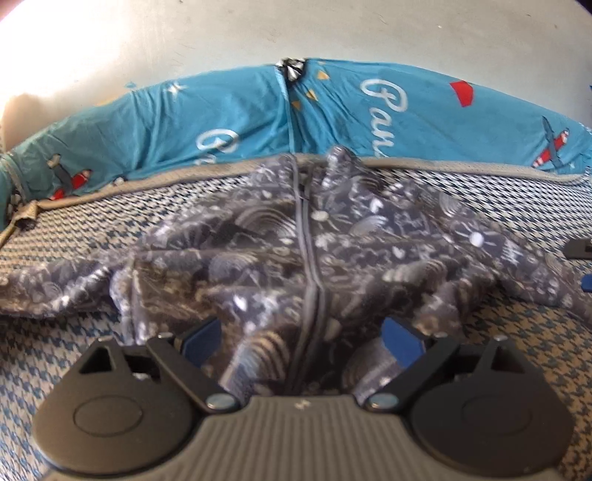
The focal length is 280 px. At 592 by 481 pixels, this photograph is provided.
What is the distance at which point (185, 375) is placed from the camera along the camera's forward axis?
7.0 cm

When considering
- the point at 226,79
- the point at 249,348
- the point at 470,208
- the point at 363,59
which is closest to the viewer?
the point at 249,348

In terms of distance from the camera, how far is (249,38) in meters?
0.399

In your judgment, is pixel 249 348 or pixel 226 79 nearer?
pixel 249 348

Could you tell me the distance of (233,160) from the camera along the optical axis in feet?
1.438

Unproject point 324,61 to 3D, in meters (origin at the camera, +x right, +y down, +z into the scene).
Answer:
(0.040, -0.348, 0.404)

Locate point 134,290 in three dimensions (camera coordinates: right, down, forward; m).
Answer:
(-0.127, 0.026, 0.180)

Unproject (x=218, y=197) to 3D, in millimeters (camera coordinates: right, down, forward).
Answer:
(-99, -69, 311)

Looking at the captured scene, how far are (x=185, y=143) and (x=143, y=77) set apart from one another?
0.711 feet

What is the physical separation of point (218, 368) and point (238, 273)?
80mm

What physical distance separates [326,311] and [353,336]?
26mm

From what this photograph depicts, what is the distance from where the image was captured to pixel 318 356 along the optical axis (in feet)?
0.520

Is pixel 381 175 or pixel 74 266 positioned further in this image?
pixel 381 175

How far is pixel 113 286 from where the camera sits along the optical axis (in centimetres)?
19.1

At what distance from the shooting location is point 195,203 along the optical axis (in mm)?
301

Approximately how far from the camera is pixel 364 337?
0.175 m

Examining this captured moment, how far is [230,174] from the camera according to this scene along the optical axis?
0.422 meters

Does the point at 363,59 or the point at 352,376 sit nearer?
the point at 352,376

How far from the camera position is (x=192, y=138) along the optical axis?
0.427 metres

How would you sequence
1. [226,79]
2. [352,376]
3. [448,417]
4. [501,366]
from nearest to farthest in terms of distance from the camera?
[448,417]
[501,366]
[352,376]
[226,79]

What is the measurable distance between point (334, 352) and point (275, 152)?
367 mm

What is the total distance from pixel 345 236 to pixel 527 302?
0.743 feet

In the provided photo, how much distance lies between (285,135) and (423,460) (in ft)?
1.515
